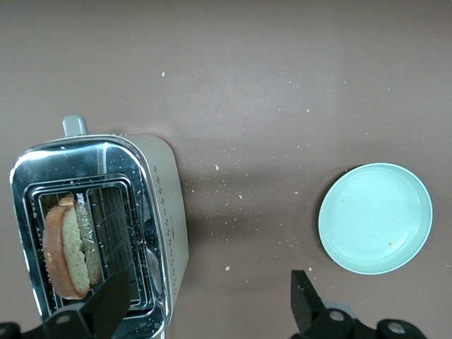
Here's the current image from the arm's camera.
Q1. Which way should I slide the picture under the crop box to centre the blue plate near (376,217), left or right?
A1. Left

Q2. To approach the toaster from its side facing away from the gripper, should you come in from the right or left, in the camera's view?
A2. Left

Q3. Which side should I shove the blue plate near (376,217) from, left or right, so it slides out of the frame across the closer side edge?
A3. Left

